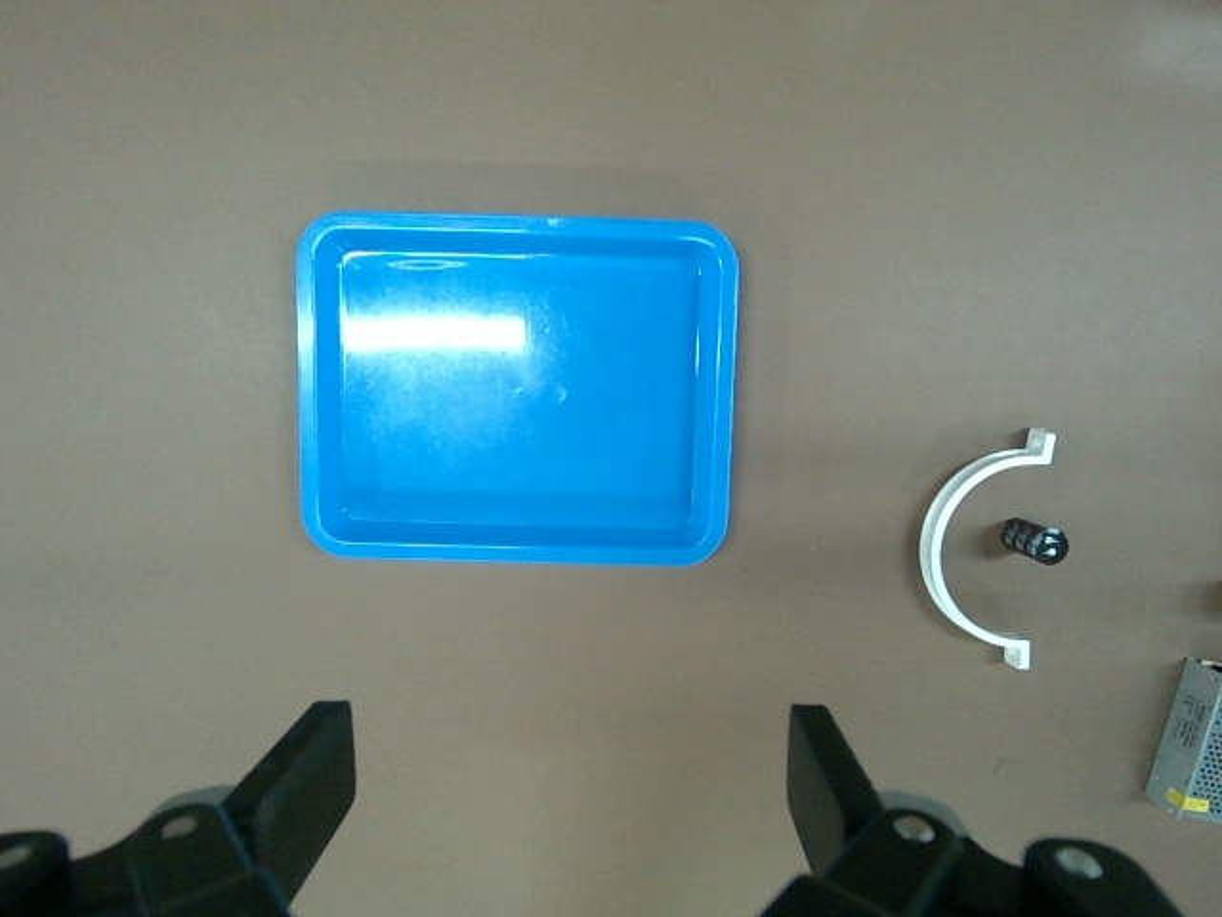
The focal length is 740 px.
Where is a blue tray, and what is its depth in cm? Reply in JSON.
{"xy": [516, 381], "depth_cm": 59.5}
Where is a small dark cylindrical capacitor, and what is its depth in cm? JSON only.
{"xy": [1041, 543], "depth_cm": 57.0}
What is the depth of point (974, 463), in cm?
60.5
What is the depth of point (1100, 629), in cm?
62.9
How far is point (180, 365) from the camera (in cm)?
58.8
